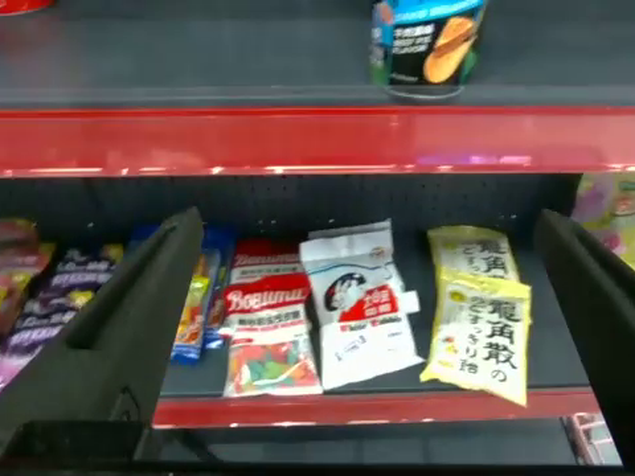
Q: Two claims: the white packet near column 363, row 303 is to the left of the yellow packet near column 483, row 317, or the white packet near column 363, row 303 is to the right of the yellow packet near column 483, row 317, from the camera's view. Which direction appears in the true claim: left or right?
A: left
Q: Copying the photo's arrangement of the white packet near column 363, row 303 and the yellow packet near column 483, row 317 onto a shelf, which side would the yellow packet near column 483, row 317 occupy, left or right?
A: right
